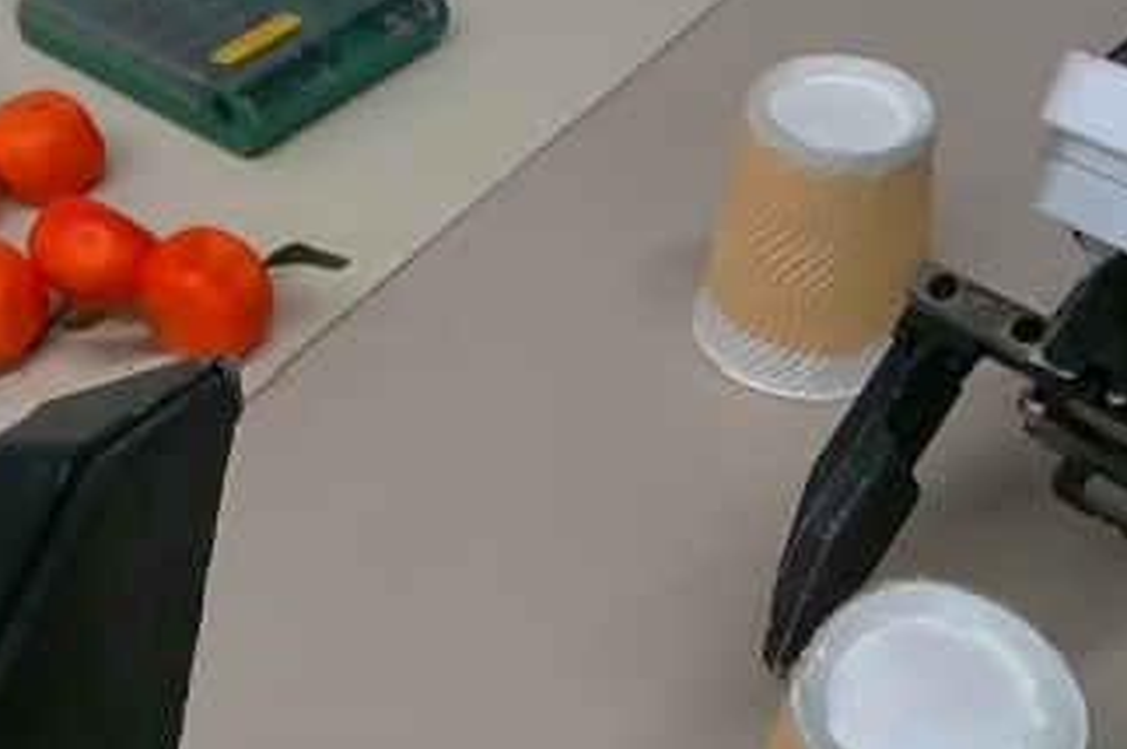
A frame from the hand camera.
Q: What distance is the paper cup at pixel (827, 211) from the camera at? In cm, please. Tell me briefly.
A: The depth is 38.5 centimetres.
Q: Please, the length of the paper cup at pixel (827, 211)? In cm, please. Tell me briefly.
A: Best guess, 10.2 centimetres.
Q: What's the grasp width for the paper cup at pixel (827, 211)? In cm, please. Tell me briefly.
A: 6.0 centimetres, roughly.
